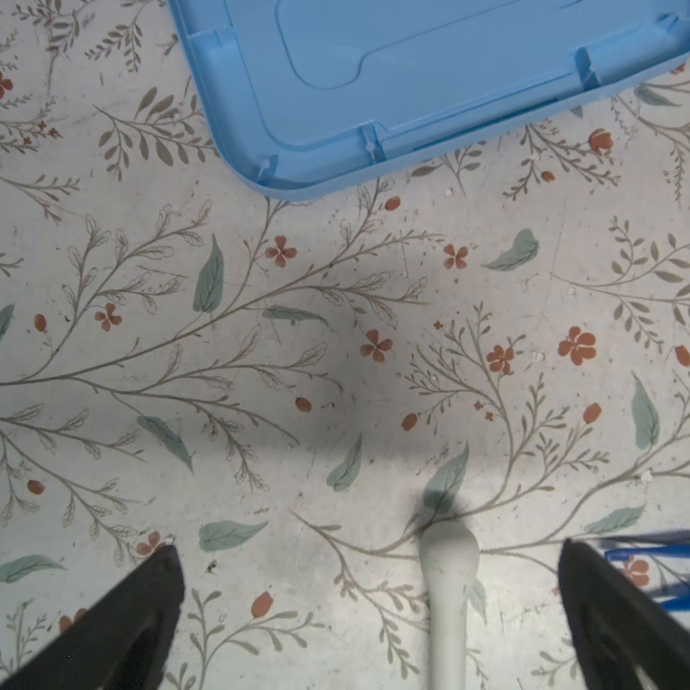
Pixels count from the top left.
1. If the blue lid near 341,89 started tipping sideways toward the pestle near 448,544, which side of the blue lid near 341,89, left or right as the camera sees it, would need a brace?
Right
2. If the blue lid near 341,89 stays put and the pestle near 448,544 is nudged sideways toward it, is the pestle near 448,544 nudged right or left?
Left
